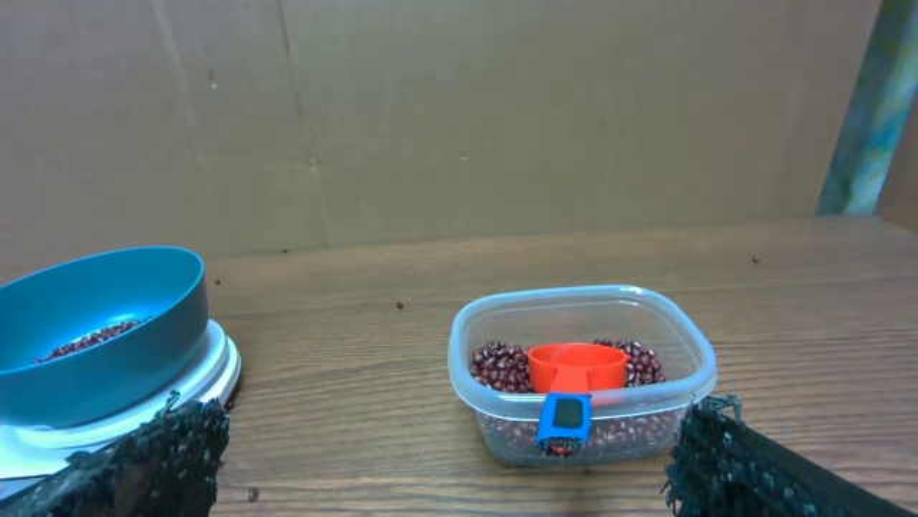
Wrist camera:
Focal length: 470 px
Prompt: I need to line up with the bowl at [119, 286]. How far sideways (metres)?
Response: Roughly 0.296 metres to the left.

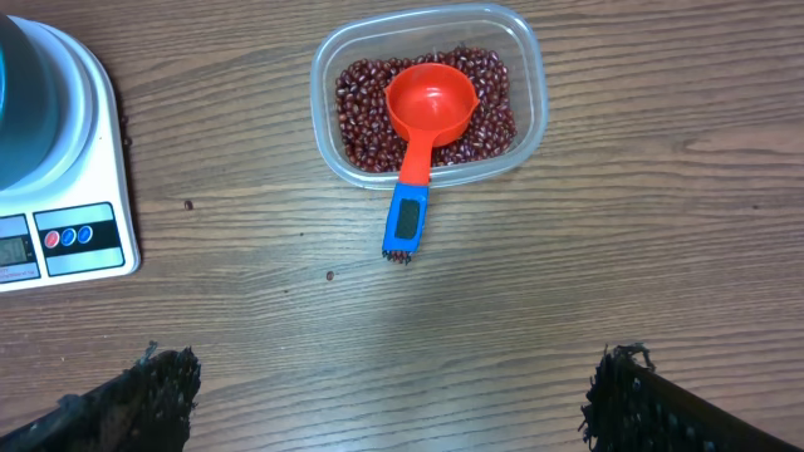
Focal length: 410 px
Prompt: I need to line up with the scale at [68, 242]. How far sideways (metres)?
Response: Roughly 0.279 metres to the left.

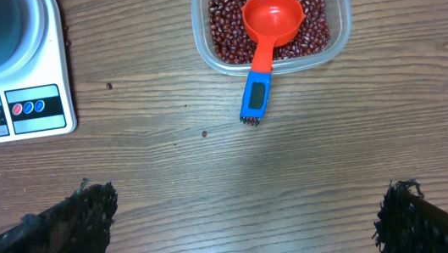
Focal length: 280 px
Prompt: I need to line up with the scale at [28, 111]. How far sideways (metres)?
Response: Roughly 0.279 metres to the left.

